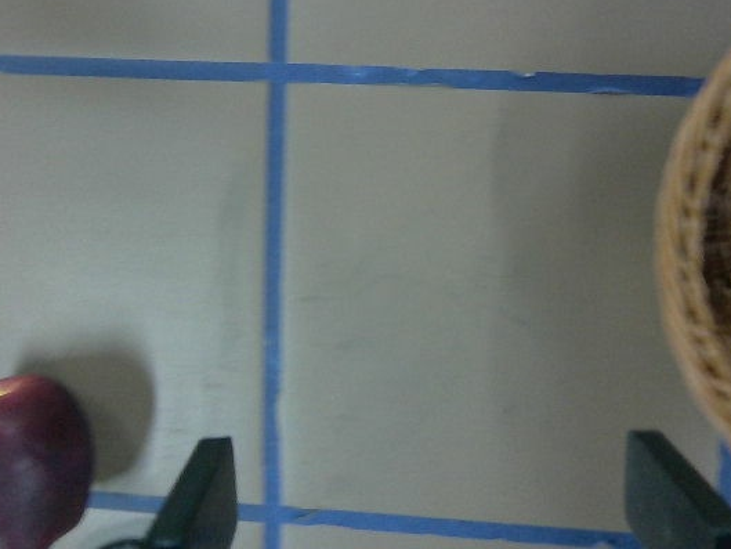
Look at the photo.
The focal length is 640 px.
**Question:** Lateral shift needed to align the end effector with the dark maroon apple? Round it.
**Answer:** left 20 centimetres

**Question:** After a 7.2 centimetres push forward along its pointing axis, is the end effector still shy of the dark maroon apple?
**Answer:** yes

